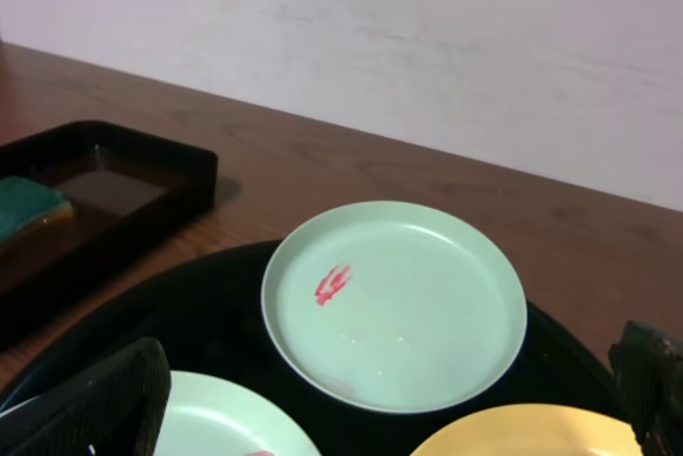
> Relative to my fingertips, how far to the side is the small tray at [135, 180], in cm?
25 cm to the left, roughly.
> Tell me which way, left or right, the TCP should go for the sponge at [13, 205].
It's left for the sponge at [13, 205].
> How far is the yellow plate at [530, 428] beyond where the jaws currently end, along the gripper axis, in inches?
Around 4 in to go.
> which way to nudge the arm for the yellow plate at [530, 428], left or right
That's right.
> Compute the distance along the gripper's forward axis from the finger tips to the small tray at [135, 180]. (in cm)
36 cm.
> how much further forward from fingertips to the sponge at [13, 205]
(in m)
0.25 m in the pointing direction.
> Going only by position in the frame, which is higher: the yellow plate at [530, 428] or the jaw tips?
The jaw tips are higher in the frame.
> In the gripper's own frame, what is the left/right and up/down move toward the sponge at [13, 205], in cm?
You'd move 29 cm to the left and 8 cm down.
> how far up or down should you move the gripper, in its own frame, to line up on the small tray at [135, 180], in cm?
You'd move 10 cm down.
